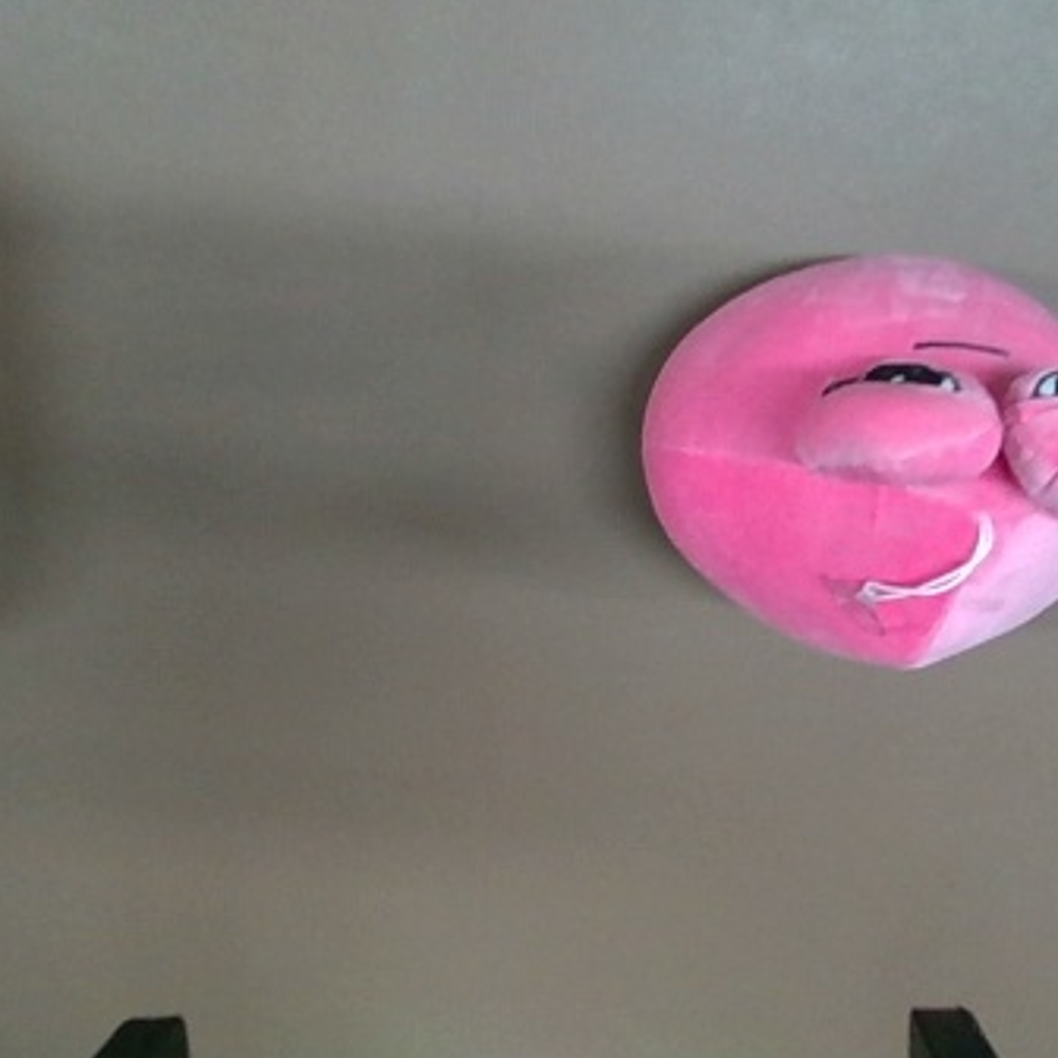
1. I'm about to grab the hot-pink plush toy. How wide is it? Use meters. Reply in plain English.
The span of the hot-pink plush toy from edge to edge is 0.154 m.
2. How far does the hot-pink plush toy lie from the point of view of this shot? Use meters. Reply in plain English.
The distance between the lens and the hot-pink plush toy is 0.350 m.
